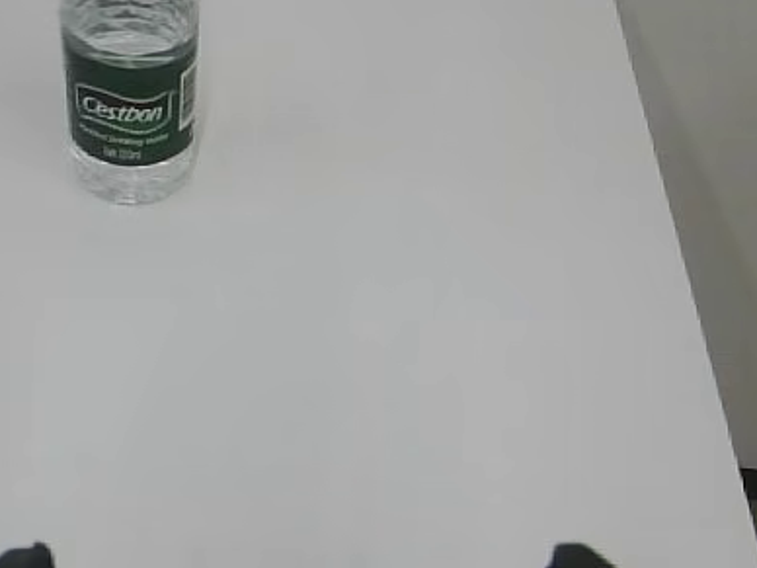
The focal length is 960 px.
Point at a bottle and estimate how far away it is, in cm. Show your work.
Pixel: (129, 88)
Opposite edges: (65, 75), (198, 75)
Span in pixels = 198 - 65 = 133 px
Physical span: about 5.8 cm
Depth = focal length * physical span / span in pixels = 960 * 5.8 / 133 = 41.9 cm
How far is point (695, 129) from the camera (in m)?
0.828
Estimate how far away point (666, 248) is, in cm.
50.2
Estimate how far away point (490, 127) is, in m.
0.547
